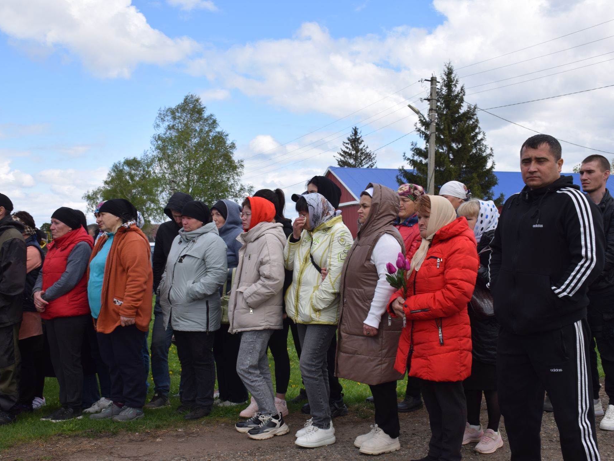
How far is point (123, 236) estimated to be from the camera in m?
5.79

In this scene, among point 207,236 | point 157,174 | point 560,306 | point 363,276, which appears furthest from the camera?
point 157,174

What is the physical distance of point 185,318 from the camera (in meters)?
5.59

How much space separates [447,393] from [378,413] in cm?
80

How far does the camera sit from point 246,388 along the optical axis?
5830 millimetres

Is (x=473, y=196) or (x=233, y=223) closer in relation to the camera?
(x=233, y=223)

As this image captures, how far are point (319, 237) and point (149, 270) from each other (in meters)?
1.94

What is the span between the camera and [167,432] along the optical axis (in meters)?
5.29

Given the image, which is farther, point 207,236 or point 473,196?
point 473,196

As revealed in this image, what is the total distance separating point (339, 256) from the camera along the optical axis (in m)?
4.82

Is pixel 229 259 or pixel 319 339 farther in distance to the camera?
pixel 229 259

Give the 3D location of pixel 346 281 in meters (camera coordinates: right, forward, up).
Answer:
(0.33, 4.61, -0.42)

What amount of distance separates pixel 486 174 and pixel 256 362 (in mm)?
31226

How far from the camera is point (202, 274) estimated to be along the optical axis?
5.64m

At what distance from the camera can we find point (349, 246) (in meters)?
4.89

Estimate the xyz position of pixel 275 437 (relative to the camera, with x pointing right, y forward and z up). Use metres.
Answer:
(-0.28, 5.03, -1.86)

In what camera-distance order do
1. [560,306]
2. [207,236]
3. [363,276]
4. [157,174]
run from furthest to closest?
[157,174], [207,236], [363,276], [560,306]

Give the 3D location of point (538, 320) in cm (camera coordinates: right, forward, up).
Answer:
(132, 316, -51)

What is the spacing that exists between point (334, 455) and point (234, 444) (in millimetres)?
926

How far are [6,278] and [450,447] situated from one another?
4617 millimetres

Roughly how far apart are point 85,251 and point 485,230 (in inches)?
161

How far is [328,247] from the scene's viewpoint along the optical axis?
192 inches

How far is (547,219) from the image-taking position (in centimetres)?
322
